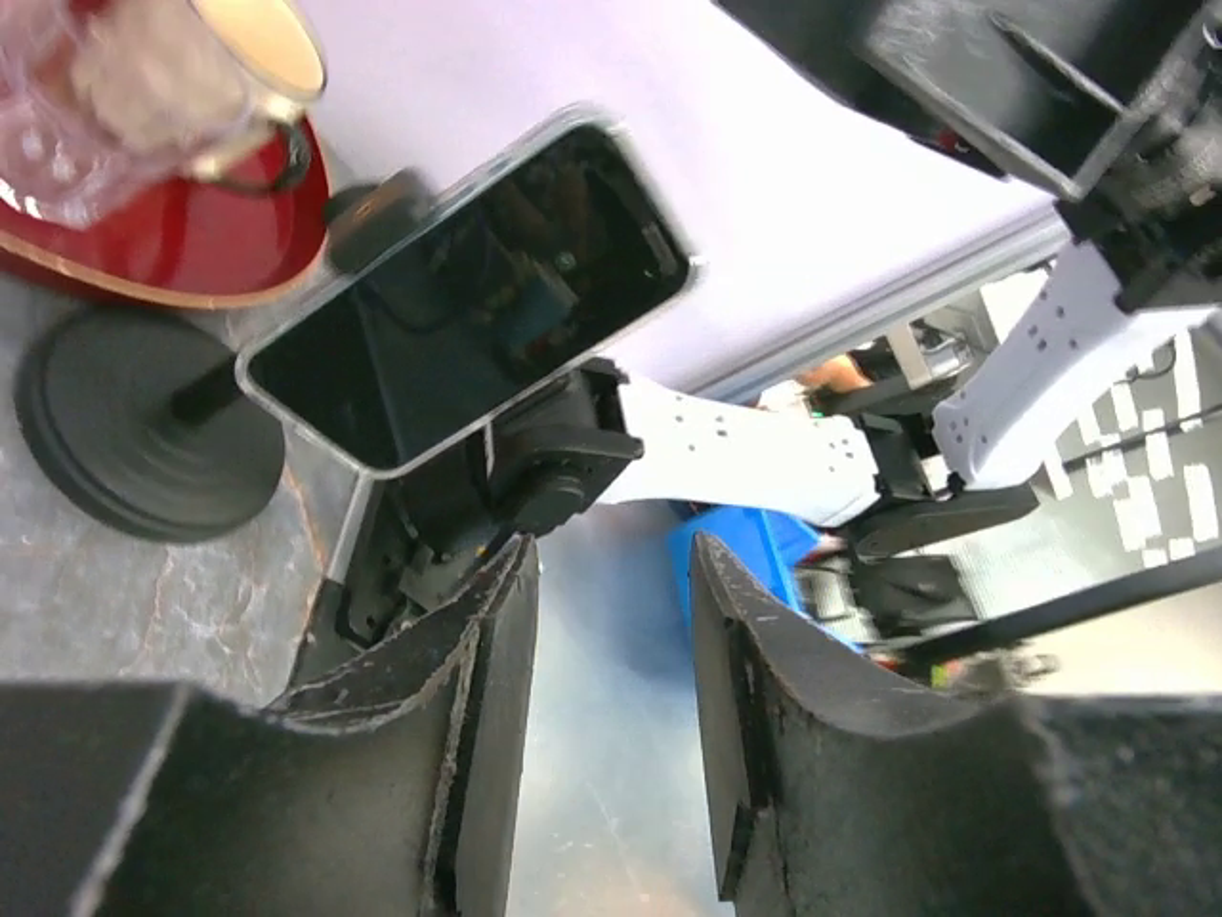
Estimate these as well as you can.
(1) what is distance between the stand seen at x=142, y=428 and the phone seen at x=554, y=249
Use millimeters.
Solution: 199 mm
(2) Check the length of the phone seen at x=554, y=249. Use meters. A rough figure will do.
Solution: 0.15 m
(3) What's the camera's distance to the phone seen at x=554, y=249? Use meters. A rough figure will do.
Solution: 0.24 m
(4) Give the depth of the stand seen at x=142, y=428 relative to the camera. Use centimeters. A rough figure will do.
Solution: 31 cm
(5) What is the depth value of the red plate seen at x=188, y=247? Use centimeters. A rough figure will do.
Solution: 39 cm
